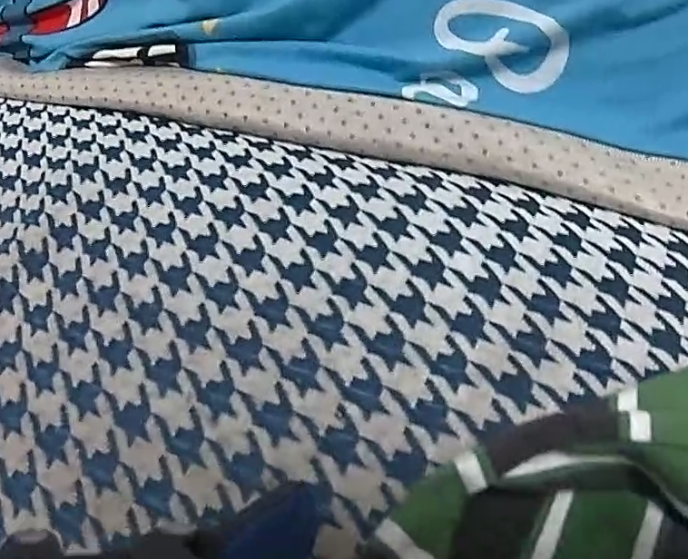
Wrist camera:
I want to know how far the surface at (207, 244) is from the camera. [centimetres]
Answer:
It's about 29.8 cm away.
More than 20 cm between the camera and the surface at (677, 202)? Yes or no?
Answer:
yes
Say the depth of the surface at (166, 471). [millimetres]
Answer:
Somewhere near 215 mm.
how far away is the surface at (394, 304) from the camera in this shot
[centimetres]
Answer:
The surface at (394, 304) sits about 26.3 cm away.
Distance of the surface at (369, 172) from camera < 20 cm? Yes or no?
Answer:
no
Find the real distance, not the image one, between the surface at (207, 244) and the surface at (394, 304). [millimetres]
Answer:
roughly 92 mm
